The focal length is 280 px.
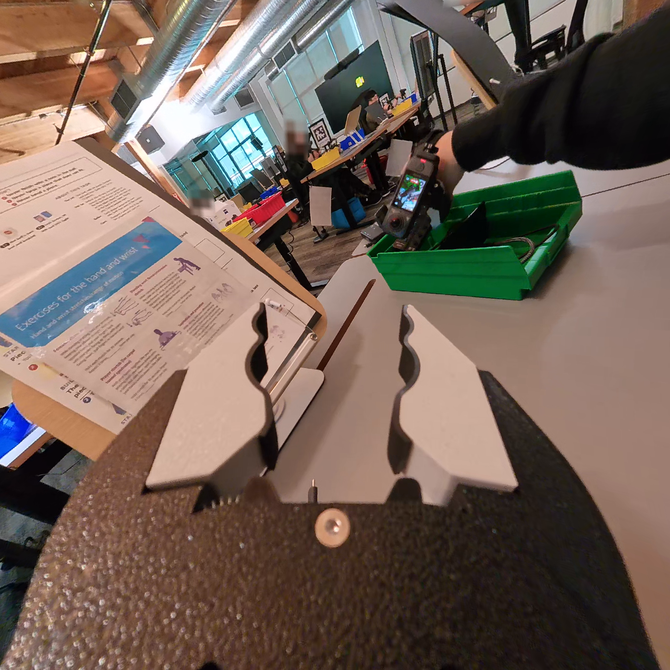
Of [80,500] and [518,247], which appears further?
[518,247]

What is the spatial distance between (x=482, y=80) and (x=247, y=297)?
0.896 meters

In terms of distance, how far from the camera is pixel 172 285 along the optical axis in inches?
14.92

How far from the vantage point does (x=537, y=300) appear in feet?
1.362

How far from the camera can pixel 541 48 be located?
2250 mm

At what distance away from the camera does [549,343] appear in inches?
14.03

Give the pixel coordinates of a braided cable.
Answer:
[526, 246]

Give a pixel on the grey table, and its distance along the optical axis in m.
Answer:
(543,362), 0.340 m

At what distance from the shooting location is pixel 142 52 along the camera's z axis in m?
4.133

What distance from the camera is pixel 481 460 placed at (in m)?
0.065

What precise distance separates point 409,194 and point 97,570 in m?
0.479

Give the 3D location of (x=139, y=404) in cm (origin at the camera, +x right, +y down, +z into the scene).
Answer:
(-22.0, 7.8, 31.6)

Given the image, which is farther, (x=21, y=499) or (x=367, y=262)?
(x=367, y=262)

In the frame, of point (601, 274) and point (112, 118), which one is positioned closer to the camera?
point (601, 274)

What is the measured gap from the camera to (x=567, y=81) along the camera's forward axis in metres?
0.296

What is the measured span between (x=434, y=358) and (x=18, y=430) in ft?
5.974

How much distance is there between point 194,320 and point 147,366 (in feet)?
0.258

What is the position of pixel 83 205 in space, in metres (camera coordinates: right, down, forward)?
(-0.333, -0.171, 0.373)

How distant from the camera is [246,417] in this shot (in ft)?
0.246

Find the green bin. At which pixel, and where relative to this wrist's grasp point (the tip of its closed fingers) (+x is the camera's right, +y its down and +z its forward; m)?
(453,268), offset (0.194, -0.094, 0.308)
